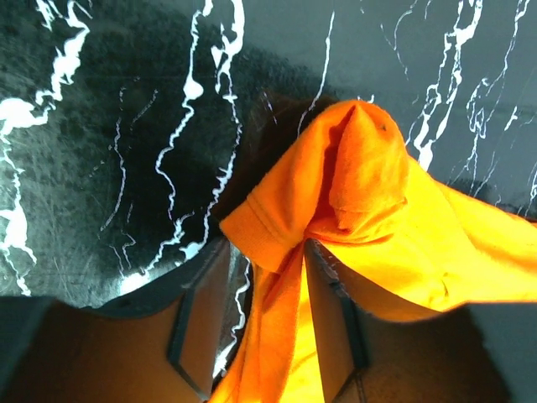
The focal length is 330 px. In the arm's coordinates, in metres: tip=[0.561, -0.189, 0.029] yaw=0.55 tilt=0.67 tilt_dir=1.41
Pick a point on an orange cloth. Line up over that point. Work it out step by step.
Orange cloth: at (347, 188)
Where the gripper would land: (265, 247)
Offset right in the picture ≈ 0.025 m
Offset up in the picture ≈ 0.031 m
Picture right, in the arm's axes = (cos(yaw), sin(yaw)) = (cos(0.55), sin(0.55)) = (0.853, 0.523)
Picture up, in the arm's axes = (-sin(yaw), cos(yaw)) = (-0.523, 0.853)
Move = offset right × picture right + offset up × picture up = 0.025 × (0.853, 0.523) + 0.031 × (-0.523, 0.853) = (0.005, 0.040) m
Target = tip + move = (0.561, -0.189) + (0.005, 0.040) = (0.566, -0.149) m
Distance to move = √(0.005² + 0.040²) = 0.040 m
Lined up before moving (within 0.02 m)? 0.040 ≥ 0.02, so no
